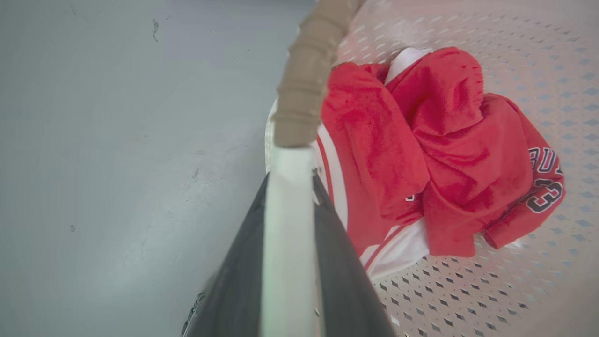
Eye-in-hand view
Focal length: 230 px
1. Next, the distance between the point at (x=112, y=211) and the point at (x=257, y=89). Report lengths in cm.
32.9
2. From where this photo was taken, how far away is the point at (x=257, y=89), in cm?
42.5
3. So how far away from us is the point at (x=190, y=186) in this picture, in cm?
40.5
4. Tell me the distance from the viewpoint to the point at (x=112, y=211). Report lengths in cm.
38.1
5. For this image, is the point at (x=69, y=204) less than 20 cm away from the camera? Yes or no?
no
